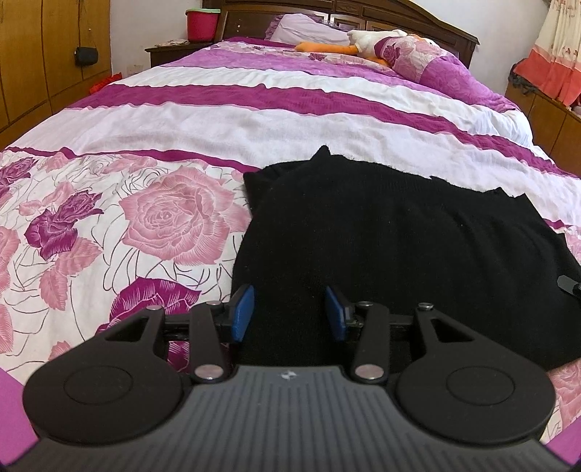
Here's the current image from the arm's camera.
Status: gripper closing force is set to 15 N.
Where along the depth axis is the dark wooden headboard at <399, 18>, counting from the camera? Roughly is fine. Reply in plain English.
The dark wooden headboard at <399, 18> is at a depth of 143 cm.
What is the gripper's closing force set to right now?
The closing force is set to 15 N.
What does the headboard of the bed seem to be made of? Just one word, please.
Wood
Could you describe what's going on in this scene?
A black garment is lying on a bed with a white, pink and purple floral cover, with a gripper in front of it. Pillows and a wooden headboard are at the far end, with wooden furniture on either side of the room.
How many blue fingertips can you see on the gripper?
There are two blue fingertips.
